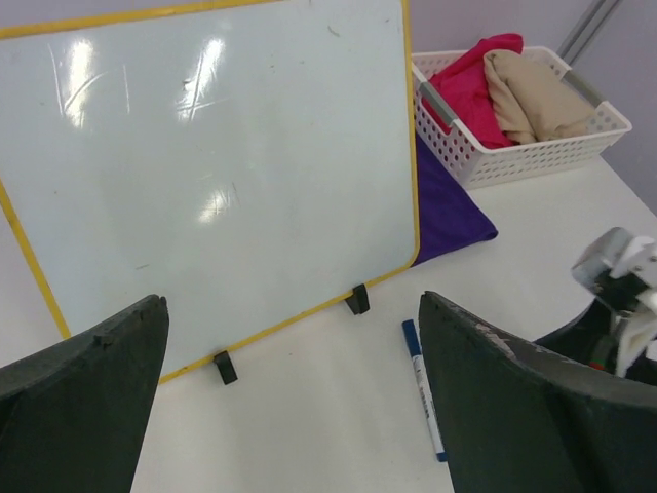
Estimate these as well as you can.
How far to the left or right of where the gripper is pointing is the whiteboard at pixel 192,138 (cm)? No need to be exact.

left by 7

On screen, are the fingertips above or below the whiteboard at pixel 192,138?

below

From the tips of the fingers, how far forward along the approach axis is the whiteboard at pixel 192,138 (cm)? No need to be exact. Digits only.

19

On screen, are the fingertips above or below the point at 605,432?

above

